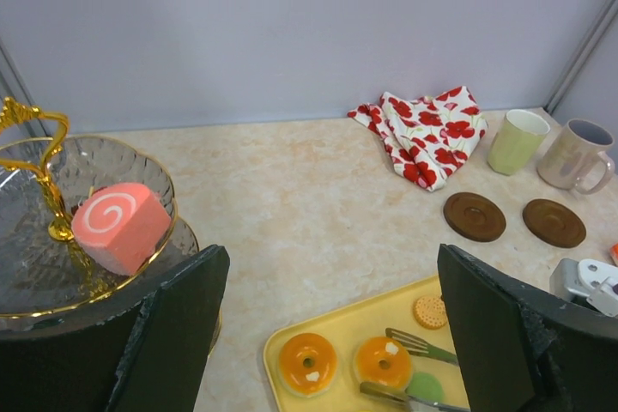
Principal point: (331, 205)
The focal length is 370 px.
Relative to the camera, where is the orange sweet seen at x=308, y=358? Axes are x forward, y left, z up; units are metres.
(0.428, 0.026, -0.176)
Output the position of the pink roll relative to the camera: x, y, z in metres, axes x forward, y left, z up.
(0.247, 0.141, -0.010)
